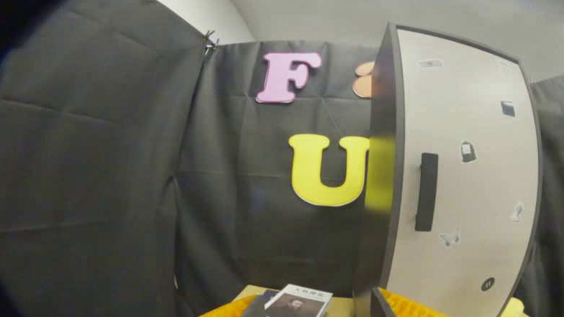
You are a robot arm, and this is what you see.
**Question:** If I'm looking through this camera, how far away is point column 262, row 197?
**Answer:** The camera depth at point column 262, row 197 is 0.962 m.

**Question:** How far away from the viewer does point column 193, row 77 sit?
**Answer:** Point column 193, row 77 is at a depth of 1.090 m.

**Question:** Give me the range from the camera to point column 292, row 165.
**Answer:** The estimated depth of point column 292, row 165 from the camera is 0.974 m.

**Question:** How much distance separates the camera from point column 239, row 50?
**Answer:** The estimated depth of point column 239, row 50 from the camera is 1.197 m.

**Question:** How far away does point column 478, row 309 sit from the point where this was shot?
**Answer:** The estimated depth of point column 478, row 309 from the camera is 0.259 m.

**Question:** How far is point column 350, row 22 from me, looking through this camera?
**Answer:** The camera is separated from point column 350, row 22 by 2.506 m.

**Question:** Tell me the distance between the camera and point column 263, row 19.
**Answer:** Looking through the camera, point column 263, row 19 is about 2.826 m away.

